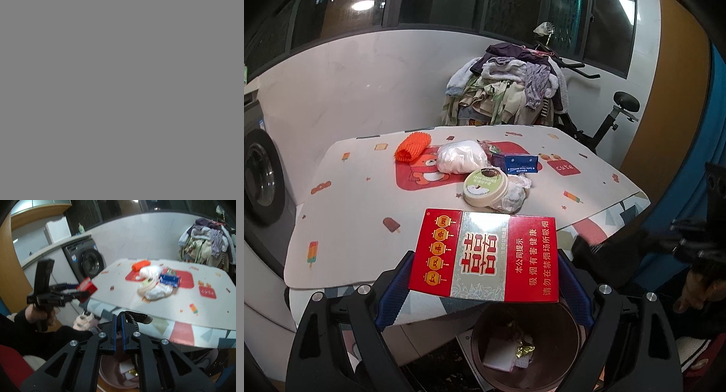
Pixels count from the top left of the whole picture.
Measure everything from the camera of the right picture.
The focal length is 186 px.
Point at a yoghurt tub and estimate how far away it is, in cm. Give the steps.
Position in the image: (486, 186)
Edges: (463, 185), (507, 188)
Apparent span = sqrt((507 - 463)**2 + (188 - 185)**2) = 44 px
Actual span ~ 8.4 cm
Depth = focal length * actual span / apparent span = 186 * 8.4 / 44 = 35.5 cm
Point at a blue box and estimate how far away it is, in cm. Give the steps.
Position in the image: (515, 162)
Edges: (491, 163), (537, 165)
Apparent span = sqrt((537 - 491)**2 + (165 - 163)**2) = 46 px
Actual span ~ 10.1 cm
Depth = focal length * actual span / apparent span = 186 * 10.1 / 46 = 40.8 cm
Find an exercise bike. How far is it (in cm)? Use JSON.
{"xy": [614, 117], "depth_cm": 93.6}
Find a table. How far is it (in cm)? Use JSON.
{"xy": [350, 211], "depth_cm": 28.6}
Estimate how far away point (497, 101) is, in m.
0.881
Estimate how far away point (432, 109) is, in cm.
116.5
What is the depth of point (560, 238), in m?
0.314
